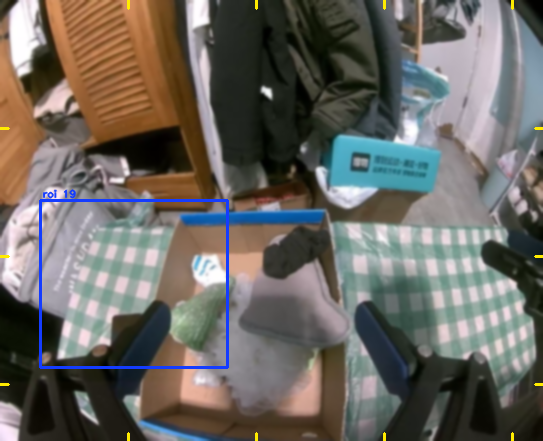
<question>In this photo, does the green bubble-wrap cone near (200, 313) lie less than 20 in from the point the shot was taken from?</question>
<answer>yep</answer>
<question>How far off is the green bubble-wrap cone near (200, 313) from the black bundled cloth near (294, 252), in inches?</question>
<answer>~5.3 in</answer>
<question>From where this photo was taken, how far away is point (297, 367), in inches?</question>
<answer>~8.2 in</answer>
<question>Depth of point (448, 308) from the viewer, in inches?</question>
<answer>~12.7 in</answer>
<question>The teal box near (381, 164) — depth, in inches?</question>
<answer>~21.2 in</answer>
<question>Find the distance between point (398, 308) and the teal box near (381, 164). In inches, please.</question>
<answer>~14.7 in</answer>
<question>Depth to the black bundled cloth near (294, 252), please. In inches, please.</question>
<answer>~9.7 in</answer>
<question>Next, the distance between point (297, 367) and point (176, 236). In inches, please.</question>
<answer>~9.8 in</answer>
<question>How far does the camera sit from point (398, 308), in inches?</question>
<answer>~13.0 in</answer>
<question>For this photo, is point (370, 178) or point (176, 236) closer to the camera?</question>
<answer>point (176, 236)</answer>
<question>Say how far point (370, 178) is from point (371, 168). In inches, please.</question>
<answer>~1.1 in</answer>
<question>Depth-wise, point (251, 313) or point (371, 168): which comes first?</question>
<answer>point (251, 313)</answer>
